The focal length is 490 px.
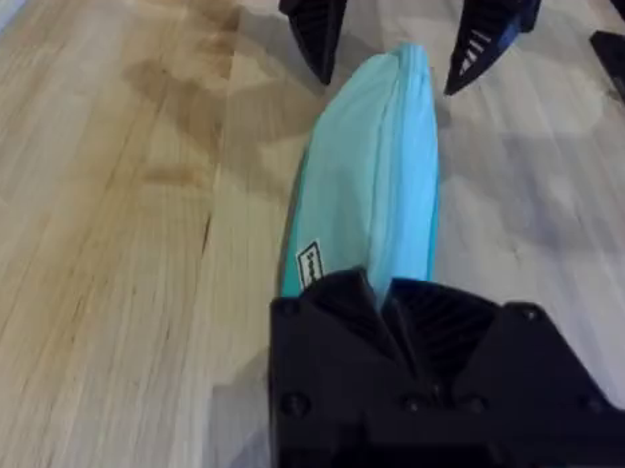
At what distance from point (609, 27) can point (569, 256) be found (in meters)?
0.389

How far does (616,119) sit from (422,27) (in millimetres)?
200

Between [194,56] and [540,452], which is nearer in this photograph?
[540,452]

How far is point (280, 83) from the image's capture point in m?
0.399

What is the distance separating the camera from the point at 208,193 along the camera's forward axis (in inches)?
12.34

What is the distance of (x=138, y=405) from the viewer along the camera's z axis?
22.8 cm

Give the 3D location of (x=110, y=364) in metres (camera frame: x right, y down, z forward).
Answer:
(-0.101, 0.066, 0.235)

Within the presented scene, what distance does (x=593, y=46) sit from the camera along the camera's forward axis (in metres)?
0.565

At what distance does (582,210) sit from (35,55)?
0.432m

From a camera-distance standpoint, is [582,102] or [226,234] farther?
[582,102]

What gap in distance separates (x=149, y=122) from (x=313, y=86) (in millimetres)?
142

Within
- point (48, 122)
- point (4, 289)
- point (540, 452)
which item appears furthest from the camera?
point (48, 122)

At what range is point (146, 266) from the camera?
0.272m

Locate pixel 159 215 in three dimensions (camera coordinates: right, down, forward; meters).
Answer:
(-0.095, -0.011, 0.294)

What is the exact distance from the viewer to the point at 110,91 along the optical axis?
346 mm

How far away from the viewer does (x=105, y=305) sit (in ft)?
0.826

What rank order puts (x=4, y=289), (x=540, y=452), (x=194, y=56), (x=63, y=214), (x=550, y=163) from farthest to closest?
(x=550, y=163)
(x=194, y=56)
(x=63, y=214)
(x=4, y=289)
(x=540, y=452)

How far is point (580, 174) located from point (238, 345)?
32.3cm

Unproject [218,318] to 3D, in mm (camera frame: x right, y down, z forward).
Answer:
(-52, 47, 265)

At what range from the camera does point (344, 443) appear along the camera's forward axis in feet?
0.318

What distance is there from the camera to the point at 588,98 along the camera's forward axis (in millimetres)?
498

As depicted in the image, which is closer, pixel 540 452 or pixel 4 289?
pixel 540 452

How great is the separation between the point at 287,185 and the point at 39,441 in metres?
0.209
